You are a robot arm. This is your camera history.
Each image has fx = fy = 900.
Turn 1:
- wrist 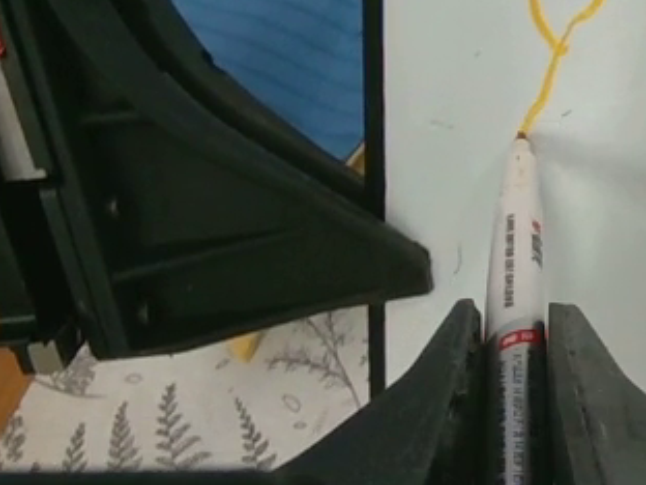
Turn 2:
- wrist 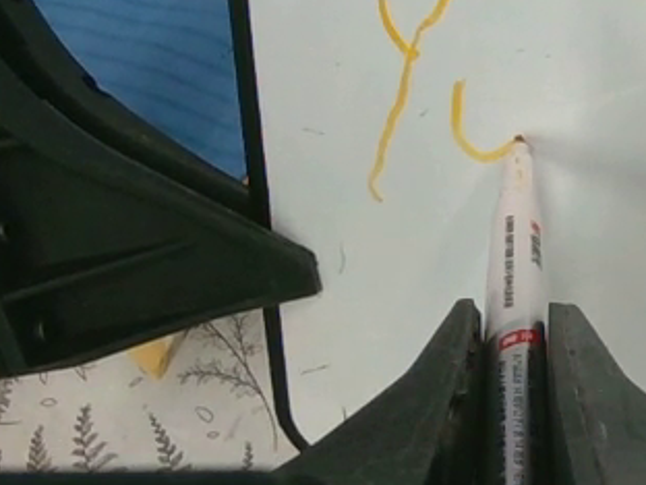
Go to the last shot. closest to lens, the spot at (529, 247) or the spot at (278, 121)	The spot at (529, 247)
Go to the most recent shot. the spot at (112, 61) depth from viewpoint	43 centimetres
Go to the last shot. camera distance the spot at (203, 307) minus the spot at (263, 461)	-7 centimetres
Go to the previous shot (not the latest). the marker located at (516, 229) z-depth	17 centimetres
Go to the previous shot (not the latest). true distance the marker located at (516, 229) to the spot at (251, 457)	19 centimetres
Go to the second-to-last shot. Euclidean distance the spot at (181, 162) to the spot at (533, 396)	13 centimetres
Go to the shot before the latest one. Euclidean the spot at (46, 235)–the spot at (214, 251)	4 centimetres
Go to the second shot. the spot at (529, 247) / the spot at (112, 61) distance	31 centimetres
